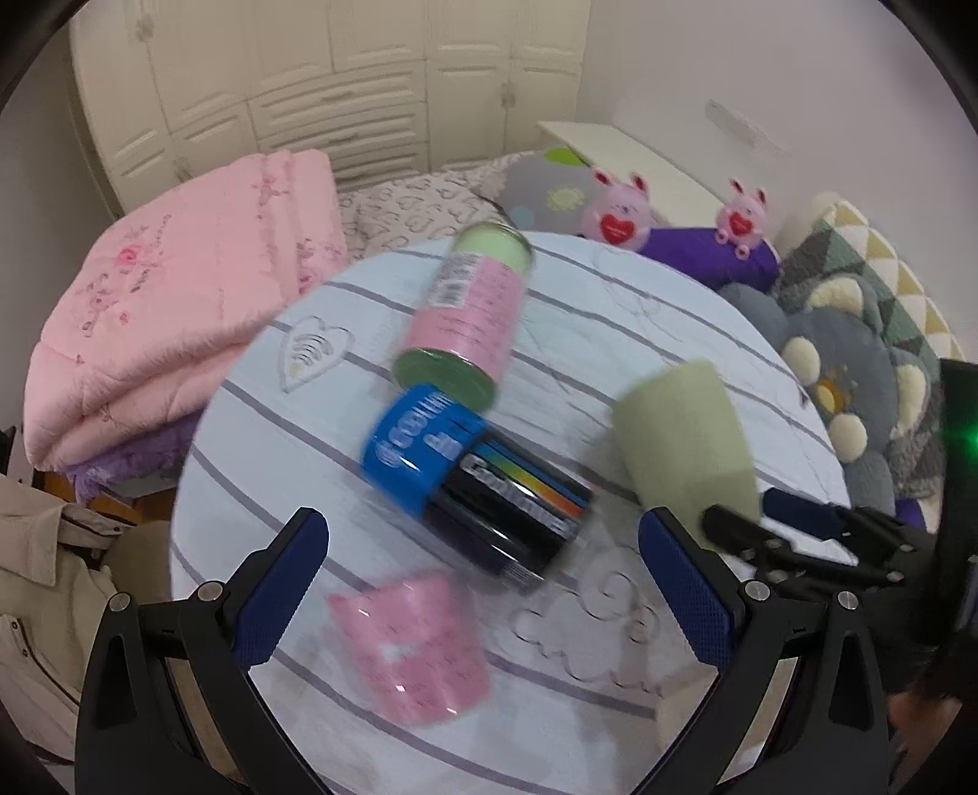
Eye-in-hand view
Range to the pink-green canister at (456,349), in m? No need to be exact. 0.19
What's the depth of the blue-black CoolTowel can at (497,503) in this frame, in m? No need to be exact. 0.16
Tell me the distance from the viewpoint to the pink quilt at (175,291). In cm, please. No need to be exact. 54
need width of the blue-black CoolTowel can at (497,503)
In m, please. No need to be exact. 0.06
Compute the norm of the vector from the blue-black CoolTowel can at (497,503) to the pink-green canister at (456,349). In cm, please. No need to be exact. 8
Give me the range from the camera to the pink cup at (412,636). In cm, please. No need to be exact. 13
